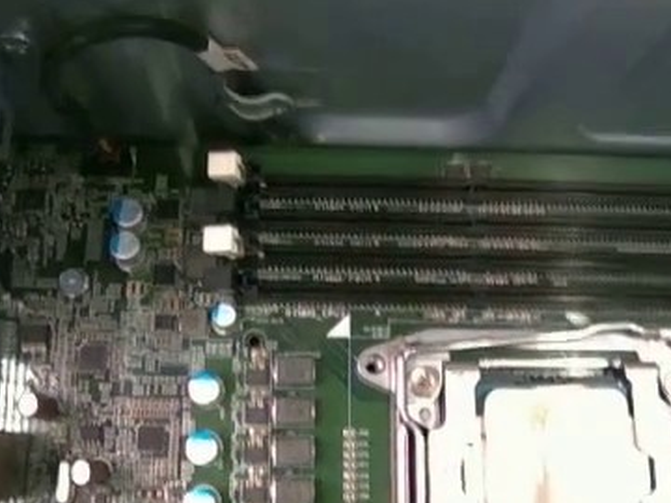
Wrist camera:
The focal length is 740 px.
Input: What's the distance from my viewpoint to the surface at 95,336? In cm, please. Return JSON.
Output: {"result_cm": 19.8}
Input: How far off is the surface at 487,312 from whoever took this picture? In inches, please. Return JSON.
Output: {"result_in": 8.1}
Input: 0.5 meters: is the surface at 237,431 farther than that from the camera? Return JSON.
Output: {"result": false}
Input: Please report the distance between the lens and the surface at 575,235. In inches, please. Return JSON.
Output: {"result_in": 8.4}
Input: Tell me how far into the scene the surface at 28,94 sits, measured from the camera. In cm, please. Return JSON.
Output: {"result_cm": 18.1}
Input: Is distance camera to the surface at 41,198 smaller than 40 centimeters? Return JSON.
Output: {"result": true}
